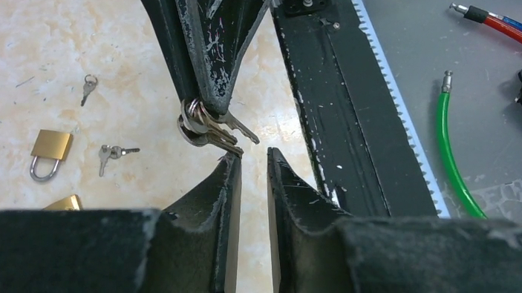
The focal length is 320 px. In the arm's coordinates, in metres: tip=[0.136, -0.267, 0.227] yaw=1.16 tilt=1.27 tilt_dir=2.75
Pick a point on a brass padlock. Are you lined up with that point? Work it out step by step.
Brass padlock: pixel (53, 144)
Going straight down, the gripper lands at: (260, 211)
Error right in the image ≈ -0.235 m
Error up in the image ≈ 0.069 m
Image right, in the arm's axes = (cos(yaw), sin(yaw)) = (cos(1.16), sin(1.16)) = (0.399, 0.917)
Image up, in the arm's axes = (-sin(yaw), cos(yaw)) = (-0.917, 0.399)
Move = error right * image right + error up * image up = -0.235 * (0.399, 0.917) + 0.069 * (-0.917, 0.399) = (-0.157, -0.188) m
Goal = tip + move = (0.136, -0.267) + (-0.157, -0.188) = (-0.021, -0.455) m
Distance to move = sqrt((-0.157)^2 + (-0.188)^2) = 0.245 m
Lined up (within 0.02 m)? 0.245 >= 0.02, so no
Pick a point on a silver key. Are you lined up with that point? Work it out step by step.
Silver key: pixel (90, 79)
Going straight down, the gripper lands at: (260, 211)
Error right in the image ≈ -0.216 m
Error up in the image ≈ 0.159 m
Image right, in the arm's axes = (cos(yaw), sin(yaw)) = (cos(1.16), sin(1.16)) = (0.399, 0.917)
Image up, in the arm's axes = (-sin(yaw), cos(yaw)) = (-0.917, 0.399)
Move = error right * image right + error up * image up = -0.216 * (0.399, 0.917) + 0.159 * (-0.917, 0.399) = (-0.232, -0.135) m
Goal = tip + move = (0.136, -0.267) + (-0.232, -0.135) = (-0.096, -0.402) m
Distance to move = sqrt((-0.232)^2 + (-0.135)^2) = 0.268 m
Lined up (within 0.02 m)? 0.268 >= 0.02, so no
